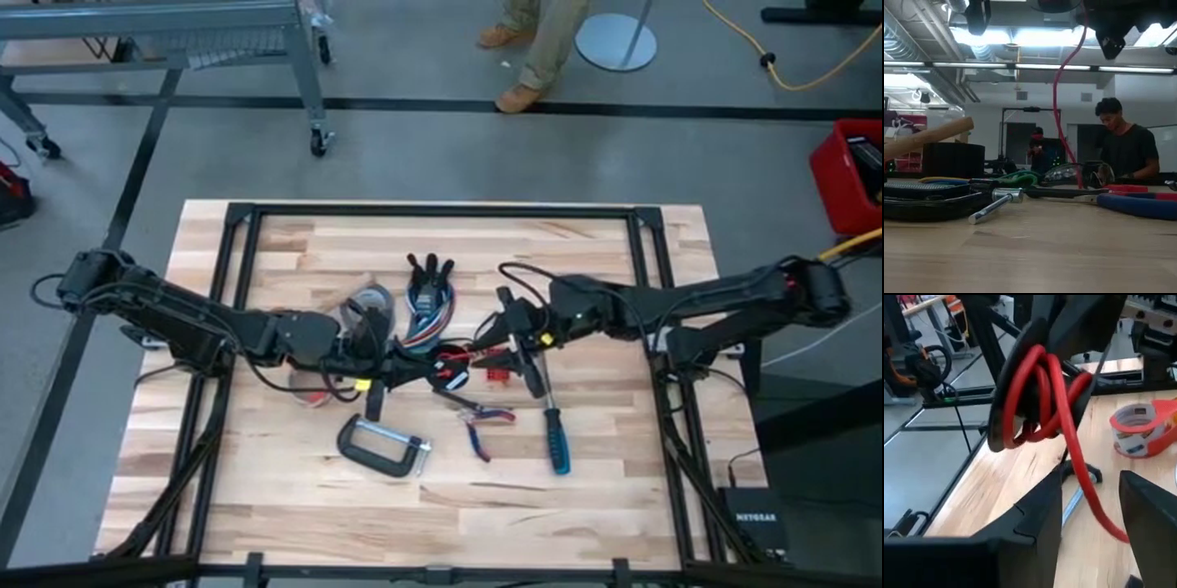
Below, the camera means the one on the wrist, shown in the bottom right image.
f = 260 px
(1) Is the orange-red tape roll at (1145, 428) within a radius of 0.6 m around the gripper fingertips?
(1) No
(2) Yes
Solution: 2
